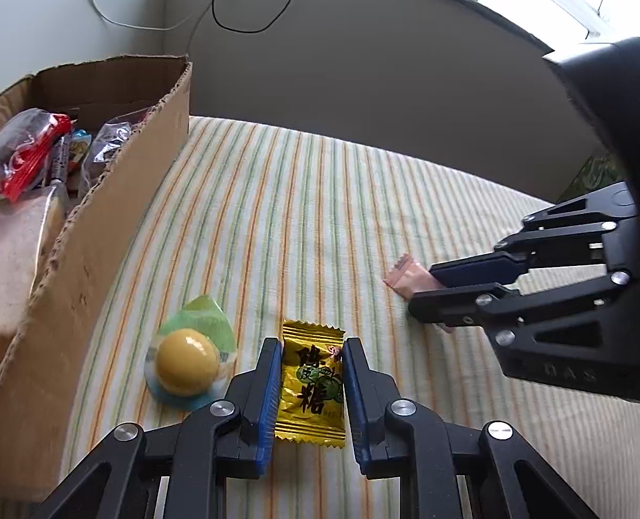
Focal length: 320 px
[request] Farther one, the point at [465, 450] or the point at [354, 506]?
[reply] point at [354, 506]
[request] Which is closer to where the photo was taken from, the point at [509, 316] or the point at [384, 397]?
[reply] point at [384, 397]
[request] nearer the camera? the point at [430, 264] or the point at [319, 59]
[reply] point at [430, 264]
